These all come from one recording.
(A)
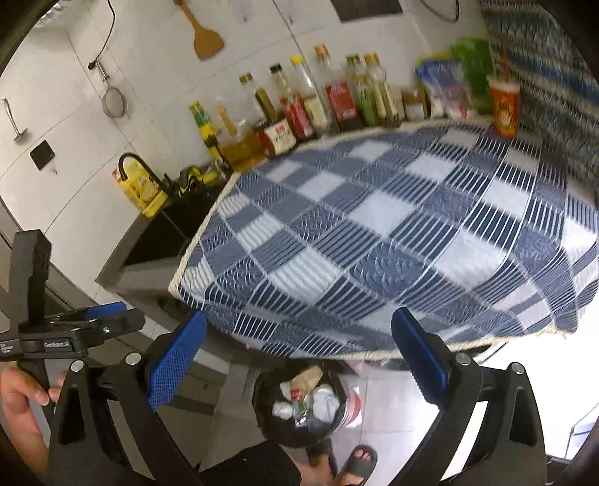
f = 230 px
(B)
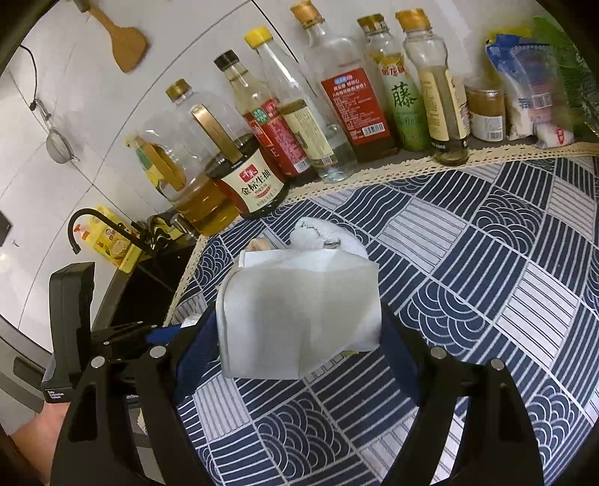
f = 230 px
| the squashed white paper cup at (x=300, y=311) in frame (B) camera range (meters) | 0.110 |
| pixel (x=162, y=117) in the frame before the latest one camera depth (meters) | 0.643 |
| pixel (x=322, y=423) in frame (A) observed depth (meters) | 0.437 |
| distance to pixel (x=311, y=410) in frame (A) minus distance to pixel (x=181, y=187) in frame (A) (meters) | -0.323 |
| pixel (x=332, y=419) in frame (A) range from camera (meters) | 0.425 |
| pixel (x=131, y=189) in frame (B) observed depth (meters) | 0.562 |
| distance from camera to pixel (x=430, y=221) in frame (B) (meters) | 0.213 |
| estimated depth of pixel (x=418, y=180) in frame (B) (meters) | 0.252 |
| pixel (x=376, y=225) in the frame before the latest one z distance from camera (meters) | 0.309 |
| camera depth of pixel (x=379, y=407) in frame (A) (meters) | 0.794 |
